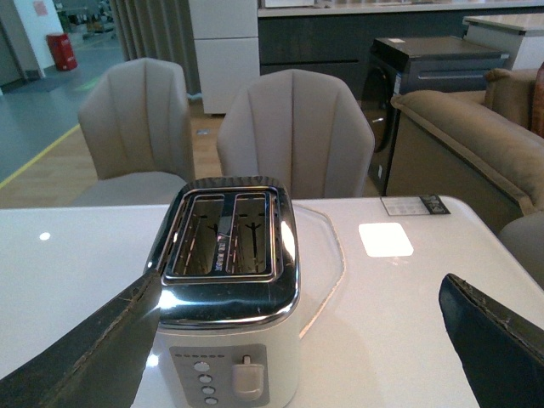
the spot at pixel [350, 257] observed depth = 60.4 cm
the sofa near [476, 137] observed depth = 117.9 cm
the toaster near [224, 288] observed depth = 29.6 cm
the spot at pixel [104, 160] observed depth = 143.5 cm
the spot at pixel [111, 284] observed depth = 56.5 cm
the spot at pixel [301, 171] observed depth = 116.6 cm
